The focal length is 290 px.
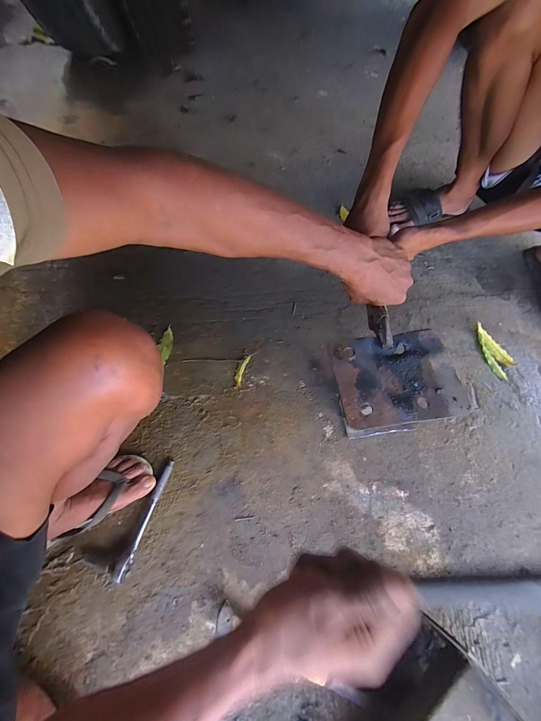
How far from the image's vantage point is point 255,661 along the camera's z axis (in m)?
0.207

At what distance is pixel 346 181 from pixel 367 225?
0.541m

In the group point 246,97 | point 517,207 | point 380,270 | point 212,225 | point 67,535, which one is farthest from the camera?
point 246,97

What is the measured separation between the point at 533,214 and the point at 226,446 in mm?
623

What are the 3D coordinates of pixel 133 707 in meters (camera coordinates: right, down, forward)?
(-0.104, 0.262, 0.220)

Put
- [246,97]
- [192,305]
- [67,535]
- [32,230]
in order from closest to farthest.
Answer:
[32,230] < [67,535] < [192,305] < [246,97]

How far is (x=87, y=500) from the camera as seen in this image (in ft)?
1.548

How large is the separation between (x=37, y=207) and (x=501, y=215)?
548 millimetres

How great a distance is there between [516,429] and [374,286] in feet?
1.609

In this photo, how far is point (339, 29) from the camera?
3.436 ft

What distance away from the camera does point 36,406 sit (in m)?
0.244

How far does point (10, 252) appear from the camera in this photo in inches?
6.72

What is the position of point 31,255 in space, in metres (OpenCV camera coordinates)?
(-0.148, -0.065, 0.179)

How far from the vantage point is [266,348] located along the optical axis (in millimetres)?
656

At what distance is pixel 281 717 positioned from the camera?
1.386ft

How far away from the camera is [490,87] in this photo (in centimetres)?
48.3

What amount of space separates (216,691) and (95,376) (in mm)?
247

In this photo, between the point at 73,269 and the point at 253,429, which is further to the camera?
the point at 73,269

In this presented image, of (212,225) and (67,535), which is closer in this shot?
(212,225)

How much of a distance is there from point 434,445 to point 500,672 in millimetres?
340

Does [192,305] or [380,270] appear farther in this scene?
[192,305]

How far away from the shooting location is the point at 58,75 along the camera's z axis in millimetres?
919

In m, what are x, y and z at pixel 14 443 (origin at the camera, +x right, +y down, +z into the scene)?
(-0.225, 0.073, 0.256)
